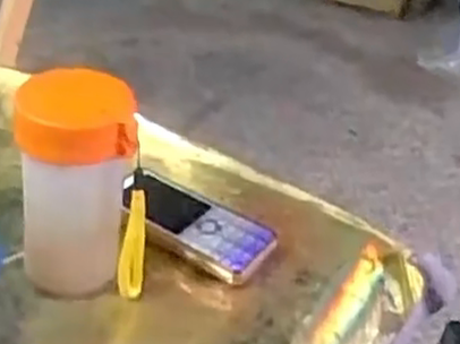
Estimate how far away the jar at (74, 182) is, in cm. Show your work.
Endpoints: (74, 67), (74, 296)
Physical span ≈ 14.1 cm
Span in pixels = 296 − 67 = 229 px
Focal length ≈ 820 px
Distance = focal length × physical span / span in pixels = 820 × 14.1 / 229 = 50.5 cm
